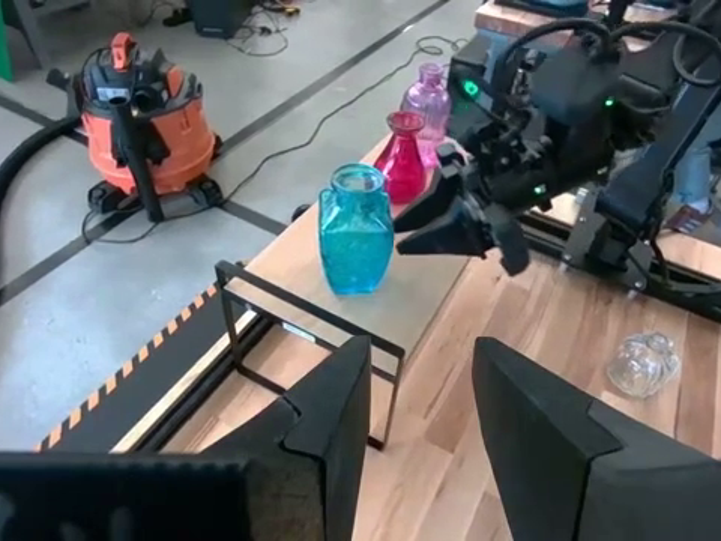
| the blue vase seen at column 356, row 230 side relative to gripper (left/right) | Left. |
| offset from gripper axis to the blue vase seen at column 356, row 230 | 0.04 metres left / 0.05 metres down. |
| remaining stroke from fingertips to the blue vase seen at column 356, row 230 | 0.31 metres. |
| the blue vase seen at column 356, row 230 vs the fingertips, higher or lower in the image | Higher. |
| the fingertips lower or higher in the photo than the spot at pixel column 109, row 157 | Lower. |
